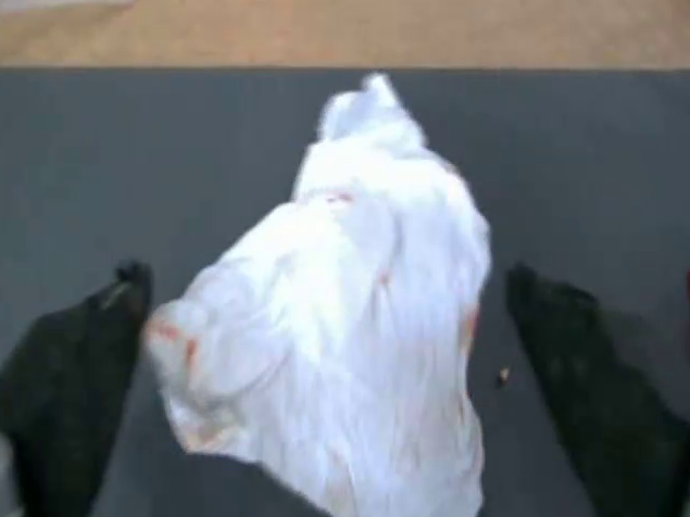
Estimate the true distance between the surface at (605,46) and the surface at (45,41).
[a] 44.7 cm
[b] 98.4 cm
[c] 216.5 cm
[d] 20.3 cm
d
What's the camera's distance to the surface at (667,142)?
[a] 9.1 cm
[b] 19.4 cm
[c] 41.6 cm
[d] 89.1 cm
b
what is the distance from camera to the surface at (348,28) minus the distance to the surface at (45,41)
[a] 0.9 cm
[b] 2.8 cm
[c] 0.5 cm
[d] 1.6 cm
b
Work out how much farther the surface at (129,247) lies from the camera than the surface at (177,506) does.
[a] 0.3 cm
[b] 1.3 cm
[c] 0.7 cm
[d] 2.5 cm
d
